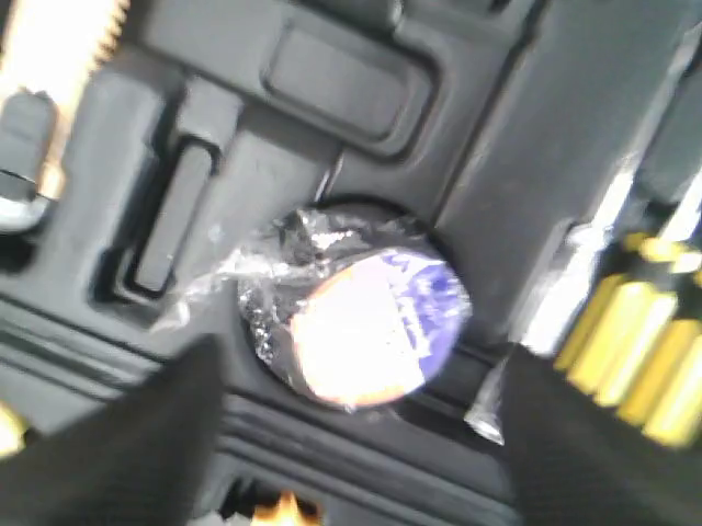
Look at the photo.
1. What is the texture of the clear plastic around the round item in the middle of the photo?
Crinkled and shiny
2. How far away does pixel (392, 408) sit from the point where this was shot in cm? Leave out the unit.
16.2
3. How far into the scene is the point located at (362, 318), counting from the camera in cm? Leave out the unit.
15.1
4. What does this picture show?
A close-up of a black moulded case with shaped recesses, holding a round item in clear plastic near the middle and several yellow-and-black tools on the right, with dark blurry gripper fingers at the bottom.
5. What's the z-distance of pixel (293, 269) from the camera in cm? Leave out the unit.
15.3
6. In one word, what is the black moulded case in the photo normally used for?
Storage
